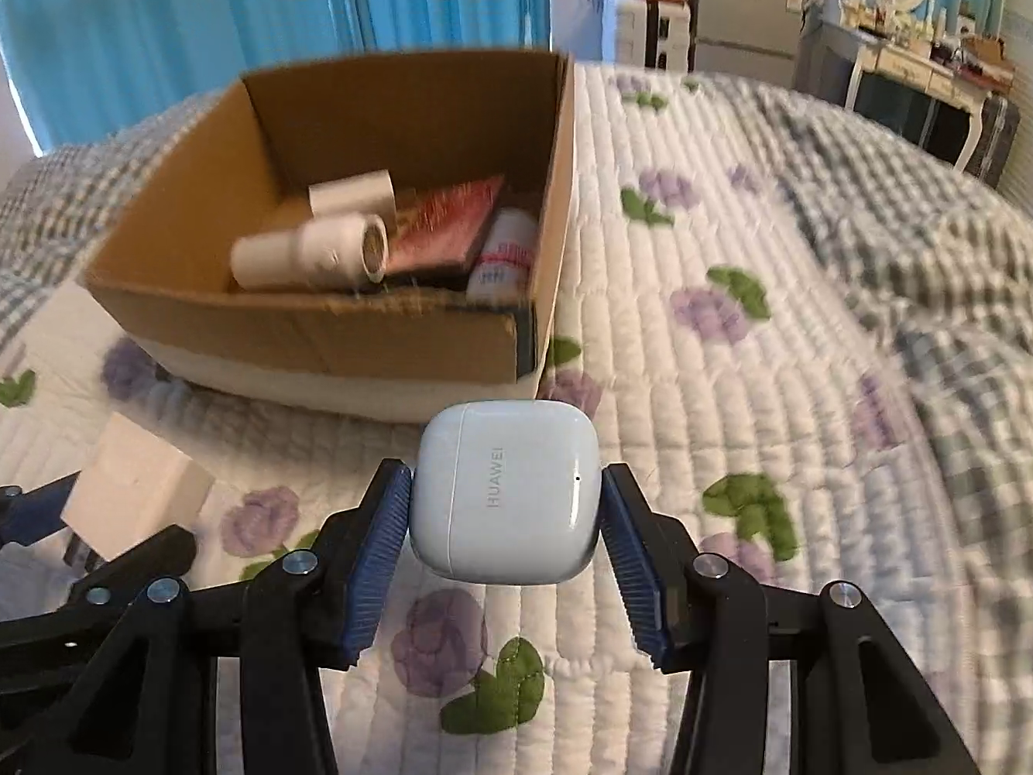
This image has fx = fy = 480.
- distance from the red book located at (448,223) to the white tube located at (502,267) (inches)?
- roughly 1.9in
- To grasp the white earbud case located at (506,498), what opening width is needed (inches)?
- roughly 1.7in
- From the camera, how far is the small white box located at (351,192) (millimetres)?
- roughly 264mm
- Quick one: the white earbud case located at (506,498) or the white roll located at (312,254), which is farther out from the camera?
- the white roll
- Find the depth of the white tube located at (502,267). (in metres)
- roughly 0.236m
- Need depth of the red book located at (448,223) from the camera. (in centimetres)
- roughly 26.1cm
